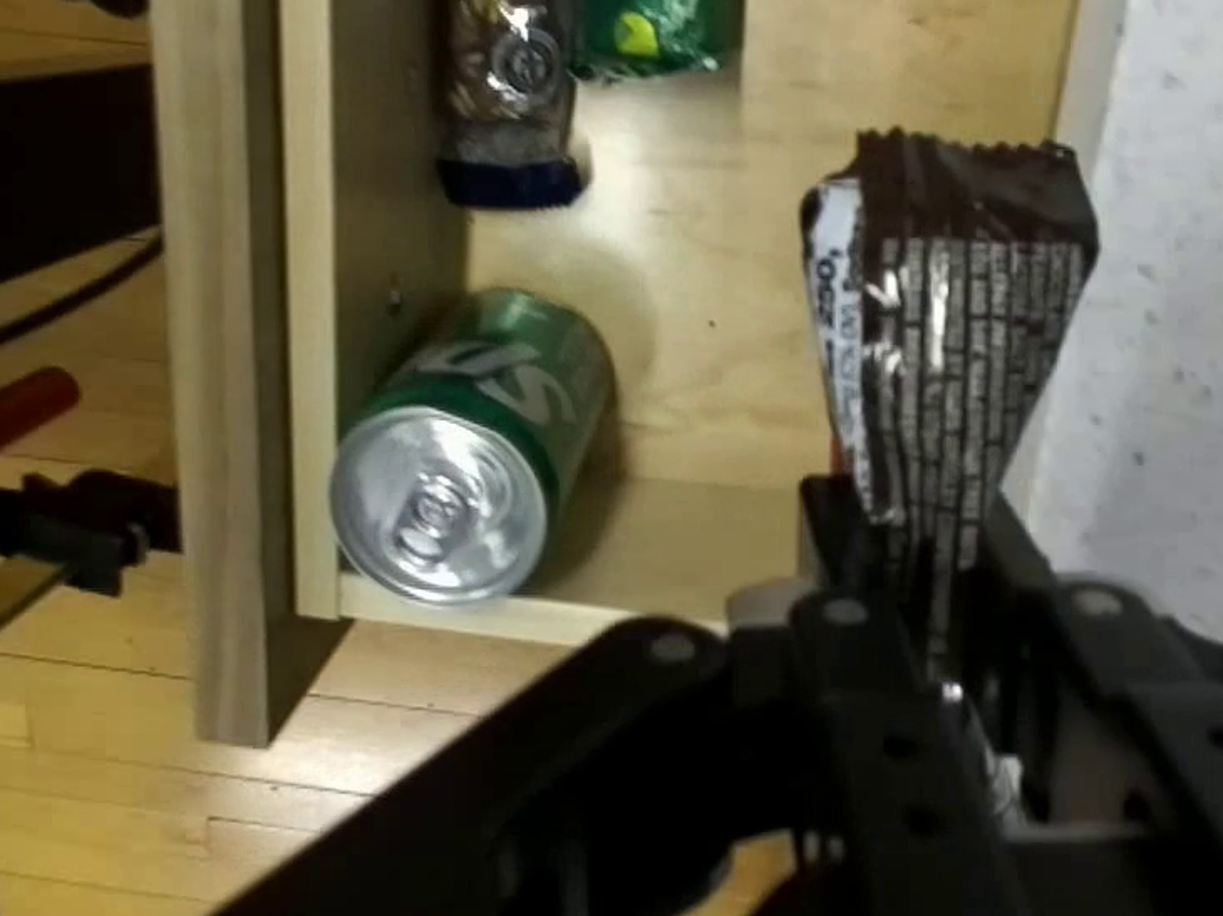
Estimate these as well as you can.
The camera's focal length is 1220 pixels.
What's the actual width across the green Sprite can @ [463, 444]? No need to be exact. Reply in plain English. 52 mm wide.
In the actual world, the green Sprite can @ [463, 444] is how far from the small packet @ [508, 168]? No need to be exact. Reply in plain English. 102 mm
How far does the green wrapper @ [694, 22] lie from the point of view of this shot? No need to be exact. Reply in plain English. I'd say 318 mm.
